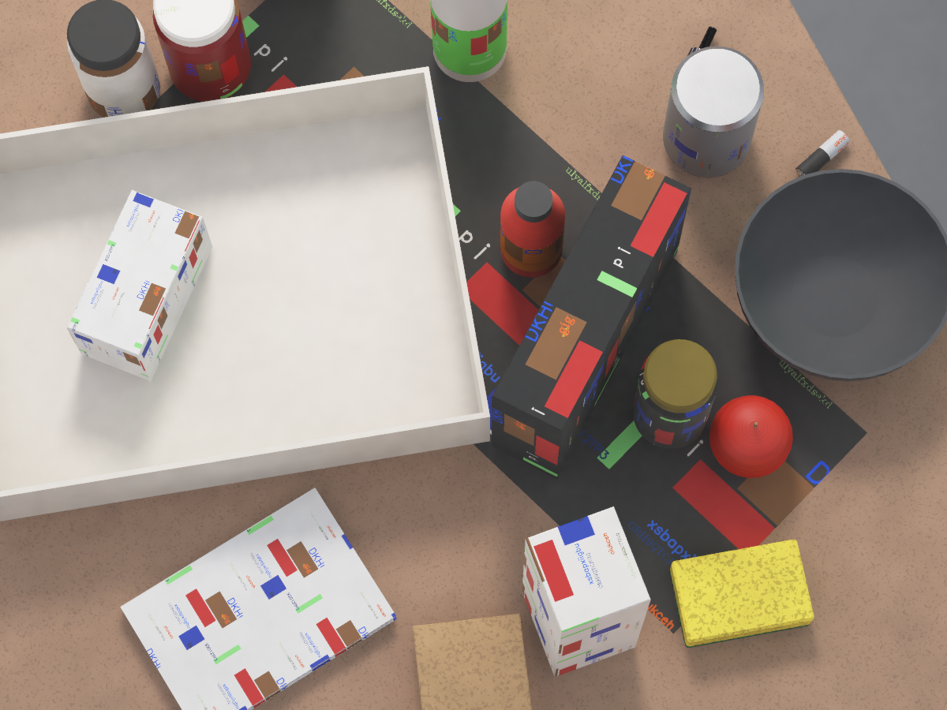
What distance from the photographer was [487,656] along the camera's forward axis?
74.79 inches

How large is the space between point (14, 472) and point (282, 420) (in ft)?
0.718

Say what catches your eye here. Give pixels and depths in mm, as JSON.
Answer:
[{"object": "battery", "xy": [823, 154], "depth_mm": 2028}, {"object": "bowl", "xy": [843, 274], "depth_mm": 2008}]

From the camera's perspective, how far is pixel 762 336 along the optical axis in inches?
75.97

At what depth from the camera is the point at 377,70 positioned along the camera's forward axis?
2067mm

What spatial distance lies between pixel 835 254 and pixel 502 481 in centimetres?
33.5

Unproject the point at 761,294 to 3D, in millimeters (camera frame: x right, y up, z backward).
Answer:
(235, 49, -1990)

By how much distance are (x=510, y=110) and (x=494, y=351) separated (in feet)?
0.697

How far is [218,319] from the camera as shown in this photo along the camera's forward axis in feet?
6.568

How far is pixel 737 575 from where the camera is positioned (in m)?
1.913

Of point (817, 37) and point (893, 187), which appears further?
point (817, 37)

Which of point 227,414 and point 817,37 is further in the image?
point 817,37

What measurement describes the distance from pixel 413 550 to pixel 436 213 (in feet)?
0.936

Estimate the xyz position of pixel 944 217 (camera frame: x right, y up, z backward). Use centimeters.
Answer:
(53.9, 15.8, -279.3)

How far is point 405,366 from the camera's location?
1.989 m

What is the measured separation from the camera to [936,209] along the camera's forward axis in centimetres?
279.6

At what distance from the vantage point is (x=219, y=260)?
2.016 meters
